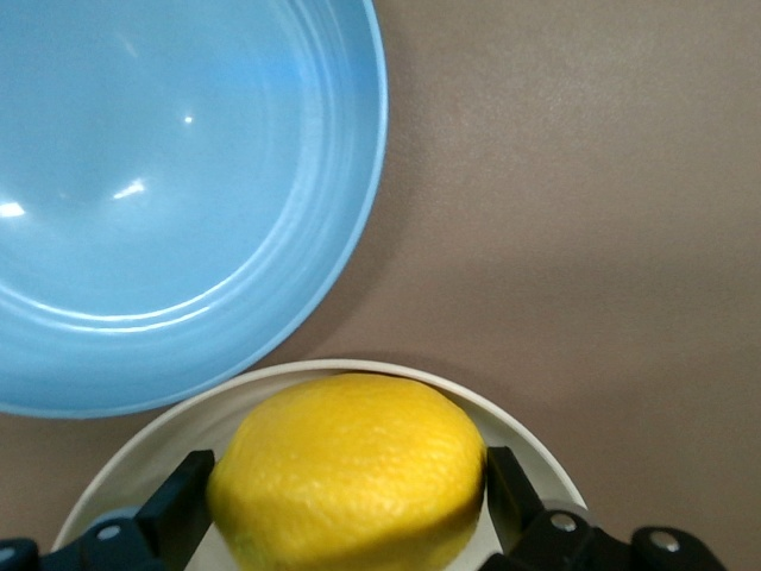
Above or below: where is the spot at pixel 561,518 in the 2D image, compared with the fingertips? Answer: below
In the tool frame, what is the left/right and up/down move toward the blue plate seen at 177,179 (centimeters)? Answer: 6.2cm left, then 9.8cm up
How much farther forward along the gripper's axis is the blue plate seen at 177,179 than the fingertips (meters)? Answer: 0.012m
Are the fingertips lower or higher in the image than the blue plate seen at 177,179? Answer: lower
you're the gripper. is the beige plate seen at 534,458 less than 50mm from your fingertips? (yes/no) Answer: no
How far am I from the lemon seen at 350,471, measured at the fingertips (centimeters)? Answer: 4.7cm
